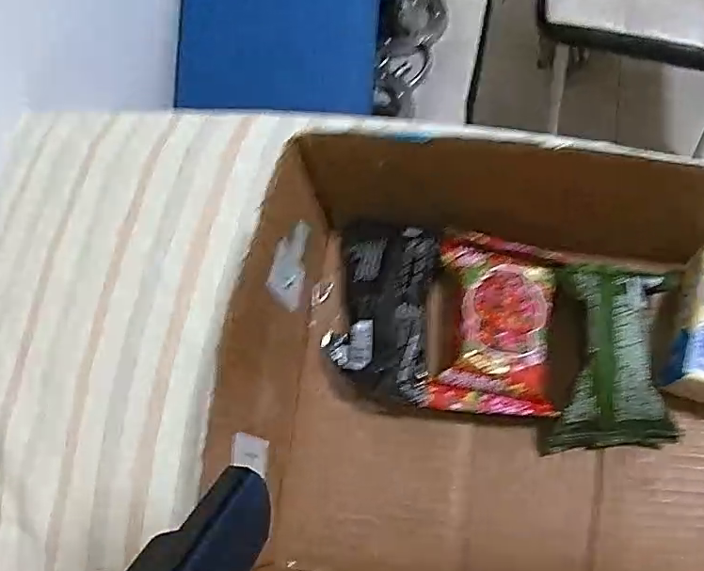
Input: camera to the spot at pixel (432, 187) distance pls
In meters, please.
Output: roughly 0.350 m
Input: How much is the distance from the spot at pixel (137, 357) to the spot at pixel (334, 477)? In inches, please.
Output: roughly 7.2 in
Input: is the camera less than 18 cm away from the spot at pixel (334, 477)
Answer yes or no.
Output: no
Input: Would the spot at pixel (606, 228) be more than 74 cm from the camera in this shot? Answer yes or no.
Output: no
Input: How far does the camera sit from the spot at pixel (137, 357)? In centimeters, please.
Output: roughly 42.7 cm
